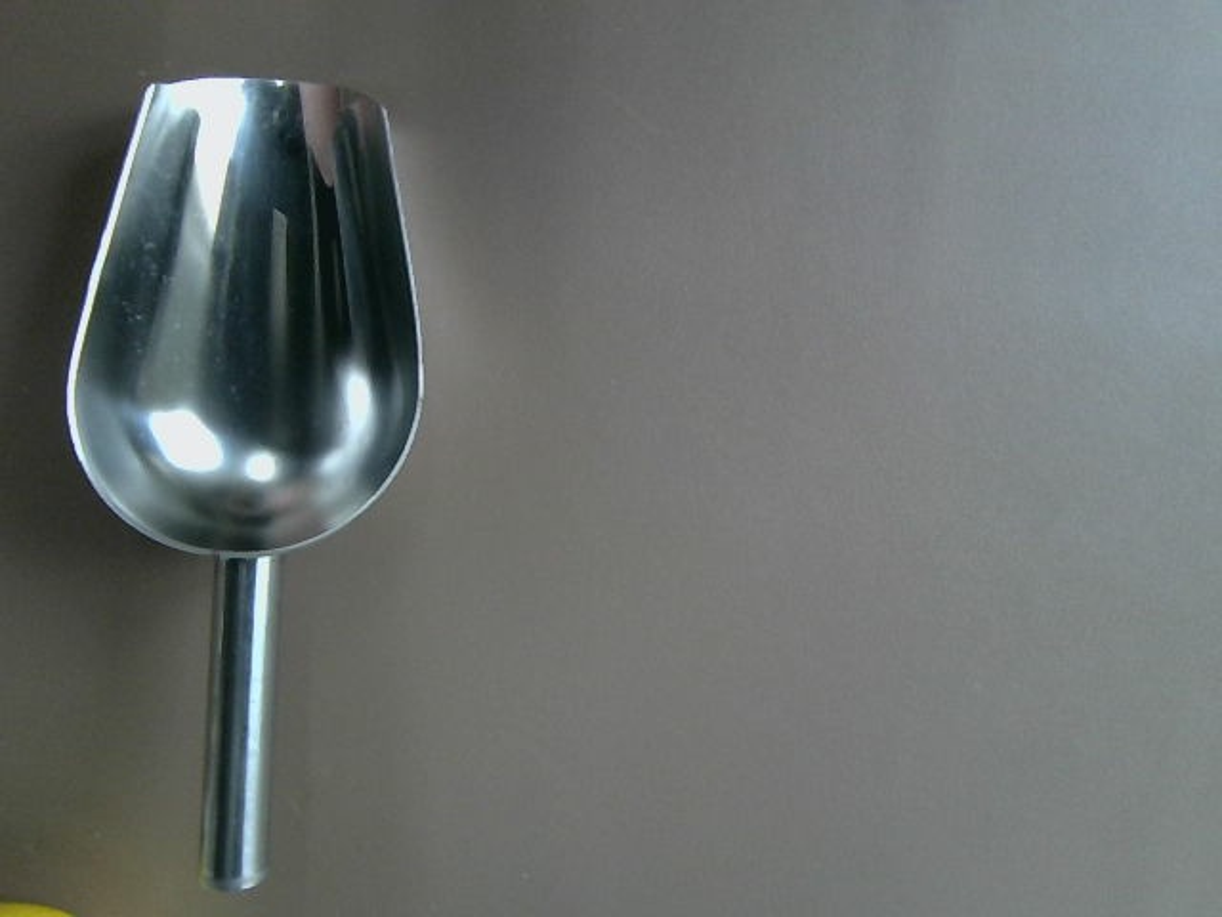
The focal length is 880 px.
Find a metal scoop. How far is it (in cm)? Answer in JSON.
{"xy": [243, 377], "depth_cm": 27.2}
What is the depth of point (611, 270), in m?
0.30
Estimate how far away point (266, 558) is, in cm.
25.1
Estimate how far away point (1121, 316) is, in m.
0.31
